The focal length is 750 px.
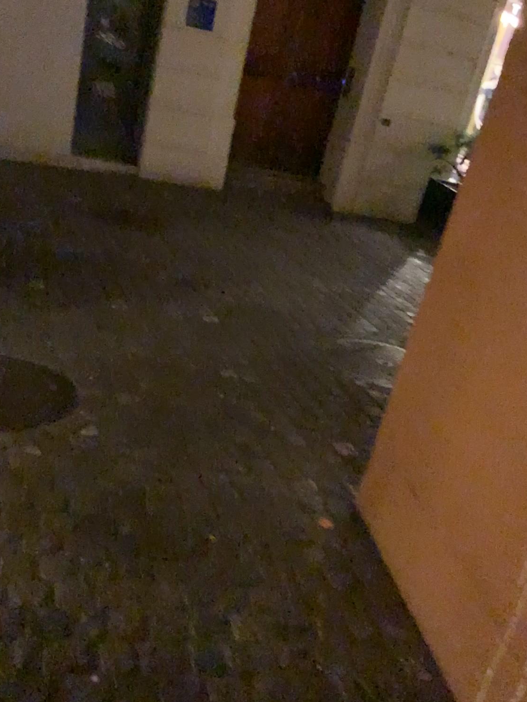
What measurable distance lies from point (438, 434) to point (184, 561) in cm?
80

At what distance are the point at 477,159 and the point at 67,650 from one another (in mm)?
1643

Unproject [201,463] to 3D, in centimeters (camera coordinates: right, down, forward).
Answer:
(-22, 40, 265)

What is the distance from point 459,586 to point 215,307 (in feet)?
8.92

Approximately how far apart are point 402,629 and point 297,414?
49.7 inches

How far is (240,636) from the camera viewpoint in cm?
191

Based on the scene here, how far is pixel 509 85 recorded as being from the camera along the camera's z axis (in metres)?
2.00

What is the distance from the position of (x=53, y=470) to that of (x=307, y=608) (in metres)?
0.92

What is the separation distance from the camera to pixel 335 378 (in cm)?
370

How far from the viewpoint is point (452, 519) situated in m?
1.98

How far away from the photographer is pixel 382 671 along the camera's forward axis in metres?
1.90

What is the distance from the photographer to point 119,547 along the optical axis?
211 cm

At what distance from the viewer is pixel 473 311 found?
2018mm

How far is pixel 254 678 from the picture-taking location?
5.87 feet

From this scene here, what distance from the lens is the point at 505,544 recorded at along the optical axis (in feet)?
5.71

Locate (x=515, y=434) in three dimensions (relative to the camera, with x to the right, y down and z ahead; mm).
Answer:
(585, 195, 1756)

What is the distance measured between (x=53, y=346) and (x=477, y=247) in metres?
2.02

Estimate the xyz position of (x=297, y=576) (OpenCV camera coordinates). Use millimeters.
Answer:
(96, 649, 2176)
